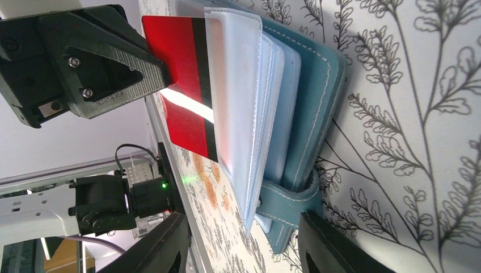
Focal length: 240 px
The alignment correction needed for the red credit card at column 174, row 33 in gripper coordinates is 3.9 centimeters left and 6.7 centimeters up.
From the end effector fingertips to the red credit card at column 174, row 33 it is 10.1 centimeters.
